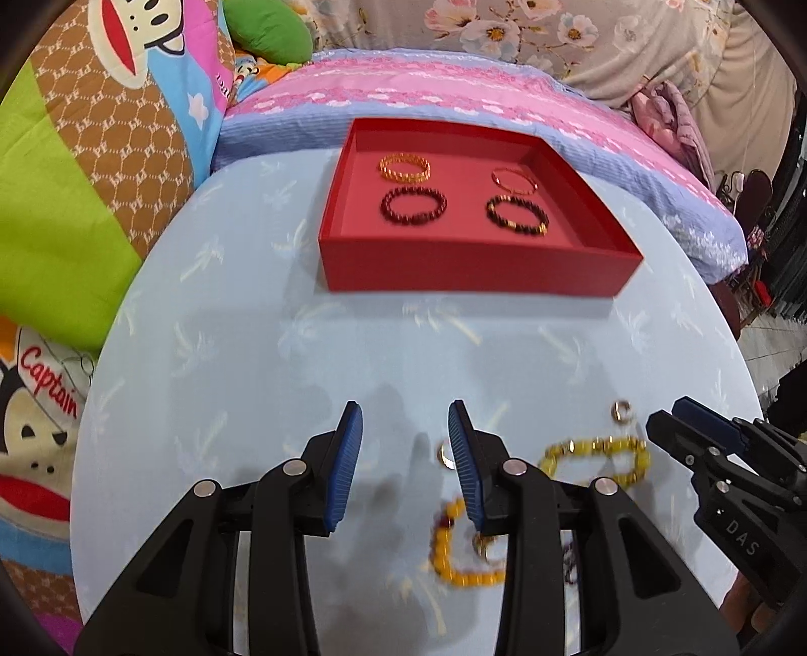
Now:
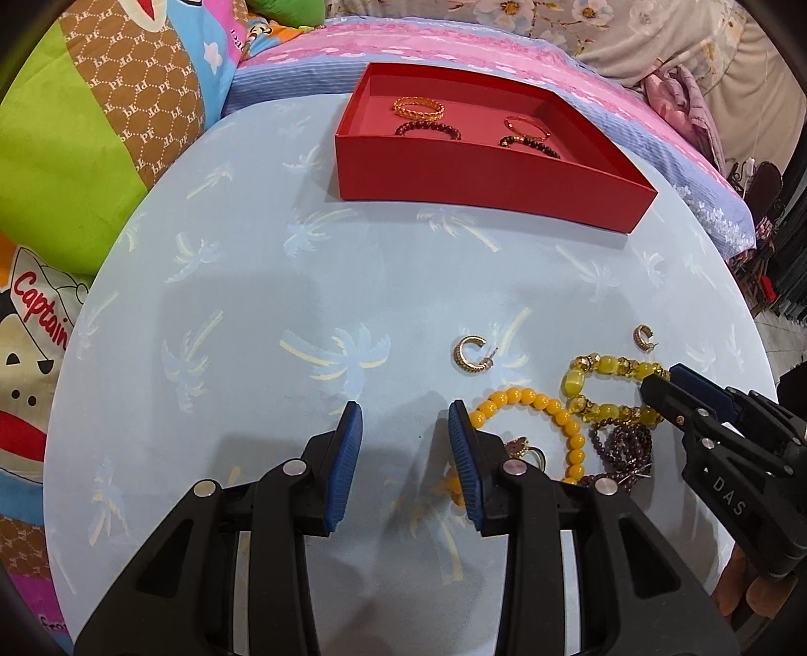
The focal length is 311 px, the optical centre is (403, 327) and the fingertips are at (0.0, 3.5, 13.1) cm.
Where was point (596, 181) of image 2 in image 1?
[582, 258]
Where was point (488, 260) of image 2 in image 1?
[471, 354]
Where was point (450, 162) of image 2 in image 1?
[434, 260]
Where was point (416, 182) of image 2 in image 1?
[401, 278]
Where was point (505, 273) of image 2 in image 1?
[486, 367]
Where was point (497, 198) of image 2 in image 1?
[481, 282]
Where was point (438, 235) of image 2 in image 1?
[423, 332]
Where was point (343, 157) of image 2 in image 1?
[329, 257]
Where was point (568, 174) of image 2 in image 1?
[552, 259]
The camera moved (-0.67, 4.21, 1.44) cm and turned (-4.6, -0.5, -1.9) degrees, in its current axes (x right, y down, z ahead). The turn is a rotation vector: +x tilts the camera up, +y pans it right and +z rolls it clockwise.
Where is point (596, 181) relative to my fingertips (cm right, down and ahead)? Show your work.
Same point in image 1: (582, 258)
Lens distortion: too large to triangulate
Depth by eye ~ 16.6 cm
Right of the camera ~ 13.2 cm
Down from the camera ~ -10.0 cm
Offset = (right, down, depth) - fingertips = (13.2, -10.0, 16.6) - (0.0, 3.5, 13.1) = (13.2, -13.5, 3.5) cm
If I closed now, would that point be between the fingertips? no
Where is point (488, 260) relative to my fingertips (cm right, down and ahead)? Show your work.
Same point in image 1: (471, 354)
Lens distortion: small
Corrected for the turn = (471, 354) rotated by (4.6, 0.5, 1.9) degrees = (473, 331)
Shift in y = 331 - 260 = 71 px
Pixels from centre = 331 - 327 = 4 px
Depth = (focal length * move down - pixels from centre * move ahead) / shift = (311 * 4.21 - 4 * 1.44) / 71 = (1309.31 - 5.76) / 71 = 1303.55 / 71 = 18.4 cm
Right of the camera ~ 5.2 cm
Down from the camera ~ -4.2 cm
Offset = (right, down, depth) - fingertips = (5.2, -4.2, 18.4) - (0.0, 3.5, 13.1) = (5.2, -7.7, 5.3) cm
If I closed now, would that point be between the fingertips? no
